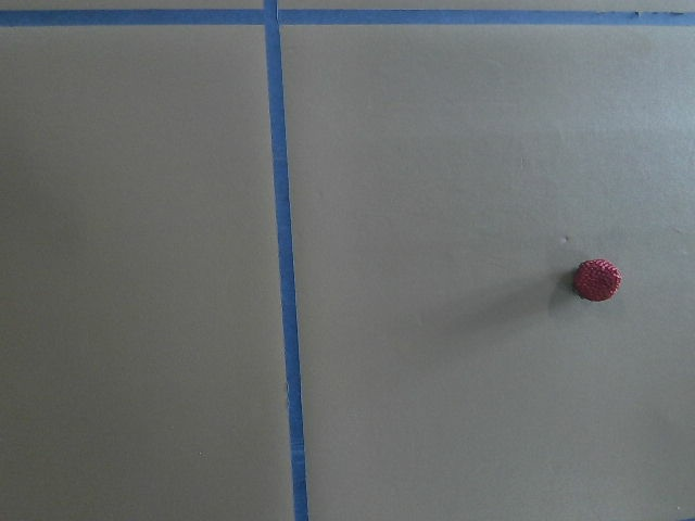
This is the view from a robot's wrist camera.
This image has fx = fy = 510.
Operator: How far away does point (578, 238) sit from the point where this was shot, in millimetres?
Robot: Point (578, 238) sits about 371 mm away.
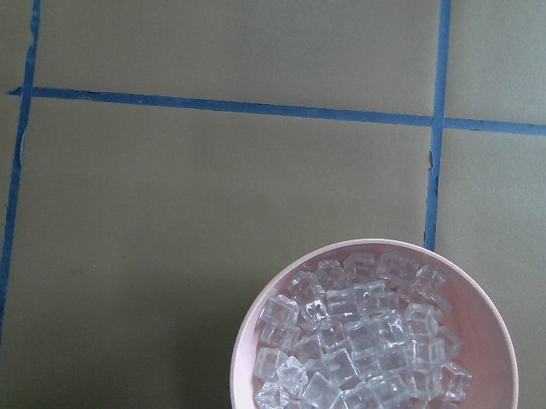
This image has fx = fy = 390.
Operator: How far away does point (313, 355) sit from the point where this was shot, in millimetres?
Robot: Point (313, 355) sits about 325 mm away.
